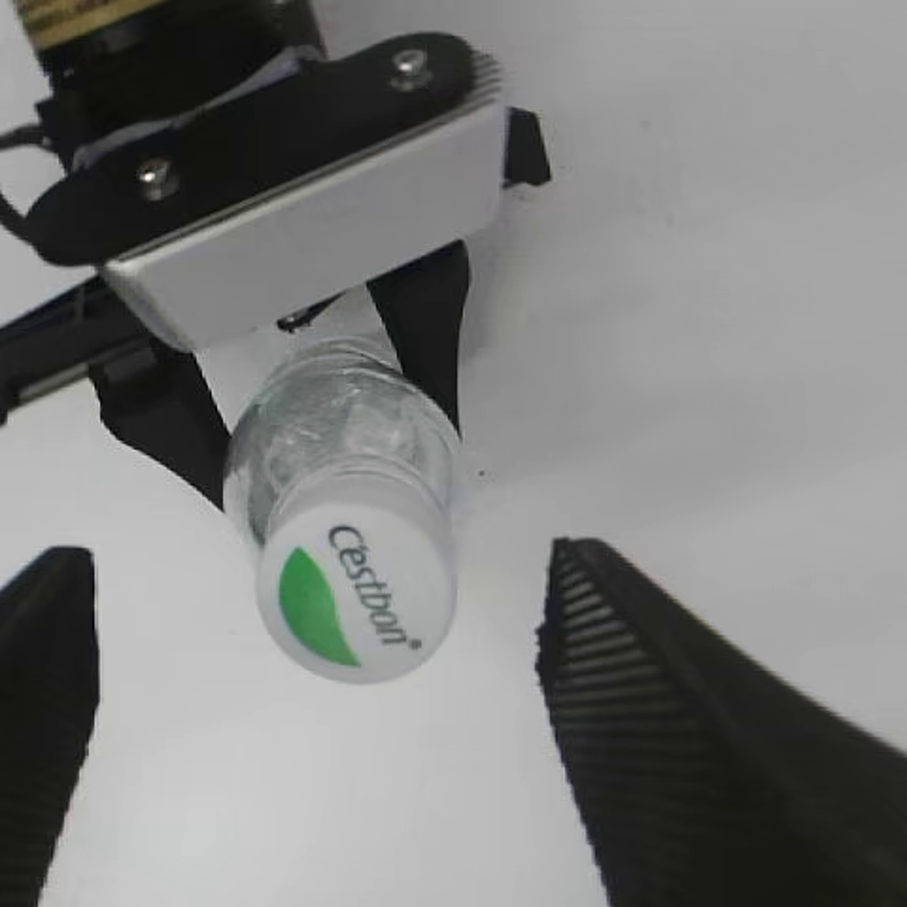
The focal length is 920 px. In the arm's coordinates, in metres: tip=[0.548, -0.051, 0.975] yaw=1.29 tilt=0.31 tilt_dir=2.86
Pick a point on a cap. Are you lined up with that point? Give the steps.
Cap: at (359, 598)
Going straight down, the gripper lands at: (323, 575)
Gap right in the picture: about 0.006 m
Gap up in the picture: about -0.003 m
Picture right, in the arm's axes = (cos(yaw), sin(yaw)) = (cos(1.29), sin(1.29)) = (0.277, 0.961)
Picture up, in the arm's axes = (-sin(yaw), cos(yaw)) = (-0.961, 0.277)
Move = gap right * picture right + gap up * picture up = 0.006 * (0.277, 0.961) + (-0.003) * (-0.961, 0.277) = (0.005, 0.005) m
New position = tip + move = (0.548, -0.051) + (0.005, 0.005) = (0.553, -0.046) m
Length of the move = sqrt(0.005^2 + 0.005^2) = 0.007 m
Lined up (within 0.02 m)? 0.007 < 0.02, so yes
